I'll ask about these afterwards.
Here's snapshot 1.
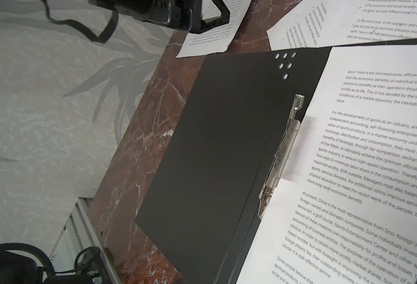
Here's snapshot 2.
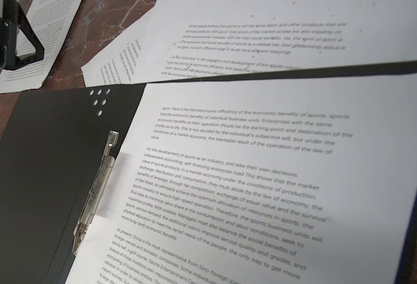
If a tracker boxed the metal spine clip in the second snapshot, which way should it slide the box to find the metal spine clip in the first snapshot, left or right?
Right.
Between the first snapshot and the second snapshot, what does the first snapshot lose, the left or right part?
Right.
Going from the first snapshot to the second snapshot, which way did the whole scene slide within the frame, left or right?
Left.
